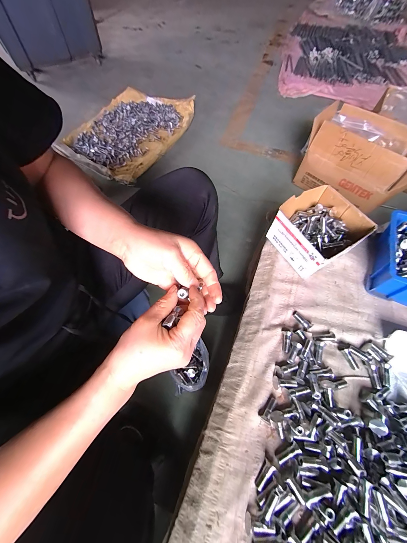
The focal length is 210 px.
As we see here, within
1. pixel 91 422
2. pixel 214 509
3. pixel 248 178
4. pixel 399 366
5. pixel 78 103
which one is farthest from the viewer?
pixel 78 103

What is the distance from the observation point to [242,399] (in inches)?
12.96

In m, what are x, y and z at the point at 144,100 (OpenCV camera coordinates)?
(-0.362, -1.042, 1.321)

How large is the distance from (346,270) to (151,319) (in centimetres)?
43.6

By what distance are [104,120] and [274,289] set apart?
4.578 feet

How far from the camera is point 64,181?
27.5 cm

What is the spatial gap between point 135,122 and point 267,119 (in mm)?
813

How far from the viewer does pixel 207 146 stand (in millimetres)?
1143

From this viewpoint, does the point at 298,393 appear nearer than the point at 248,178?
Yes

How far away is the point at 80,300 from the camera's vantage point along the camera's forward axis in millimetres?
348

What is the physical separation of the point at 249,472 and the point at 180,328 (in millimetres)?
246

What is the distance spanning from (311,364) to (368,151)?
33.09 inches

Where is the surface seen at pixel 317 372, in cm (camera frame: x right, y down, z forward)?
(18.4, 16.5, 34.5)

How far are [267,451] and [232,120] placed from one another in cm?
155.0

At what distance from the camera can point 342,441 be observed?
0.29 m

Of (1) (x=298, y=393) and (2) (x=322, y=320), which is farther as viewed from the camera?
(2) (x=322, y=320)

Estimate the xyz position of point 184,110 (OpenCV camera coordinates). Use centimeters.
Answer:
(-11.1, -94.1, 126.0)

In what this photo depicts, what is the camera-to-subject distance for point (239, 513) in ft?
0.89

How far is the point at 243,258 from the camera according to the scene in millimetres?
836

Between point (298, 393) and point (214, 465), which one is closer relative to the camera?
point (214, 465)

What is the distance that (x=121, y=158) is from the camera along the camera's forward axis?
1.07 meters

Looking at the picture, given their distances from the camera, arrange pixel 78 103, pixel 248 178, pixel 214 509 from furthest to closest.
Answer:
1. pixel 78 103
2. pixel 248 178
3. pixel 214 509

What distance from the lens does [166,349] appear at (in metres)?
0.20
